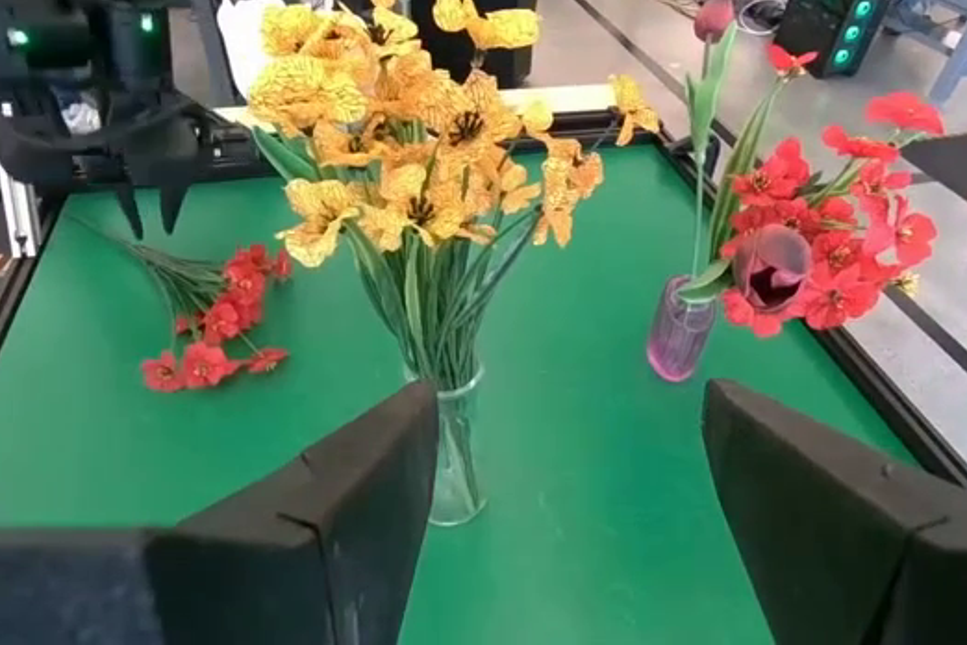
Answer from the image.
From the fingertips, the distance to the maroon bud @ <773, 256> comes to 186 millimeters.
